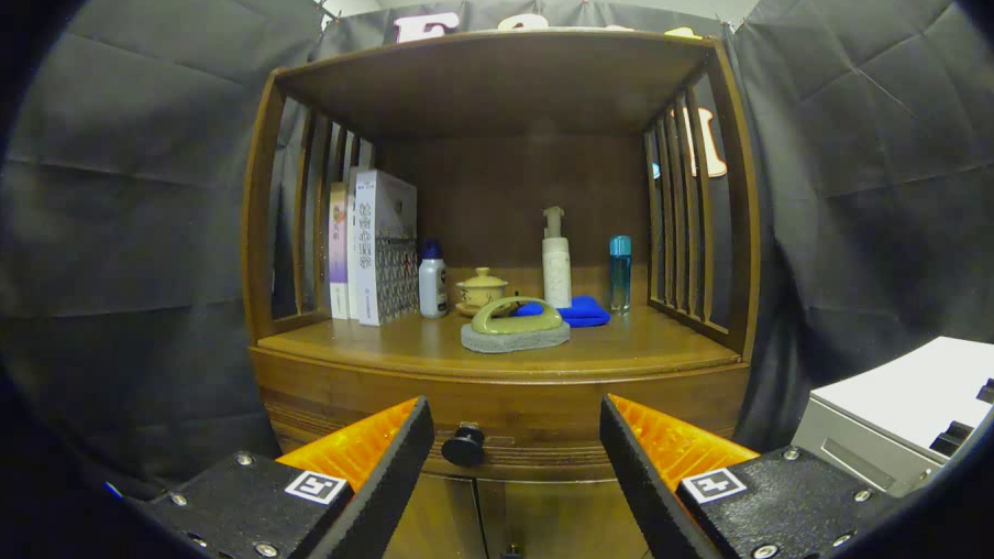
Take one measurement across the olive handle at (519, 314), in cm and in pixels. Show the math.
Physical span ~ 10.3 cm
Edges: (472, 317), (559, 312)
Span in pixels = sqrt((559 - 472)**2 + (317 - 312)**2) = 87 px
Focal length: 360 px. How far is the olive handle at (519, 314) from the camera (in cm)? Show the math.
Distance = focal length * physical span / span in pixels = 360 * 10.3 / 87 = 42.6 cm
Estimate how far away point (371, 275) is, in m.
0.466
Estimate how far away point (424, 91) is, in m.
0.437
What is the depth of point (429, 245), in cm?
54.7
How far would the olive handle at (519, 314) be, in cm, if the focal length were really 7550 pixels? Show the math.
Distance = focal length * physical span / span in pixels = 7550 * 10.3 / 87 = 893.9 cm
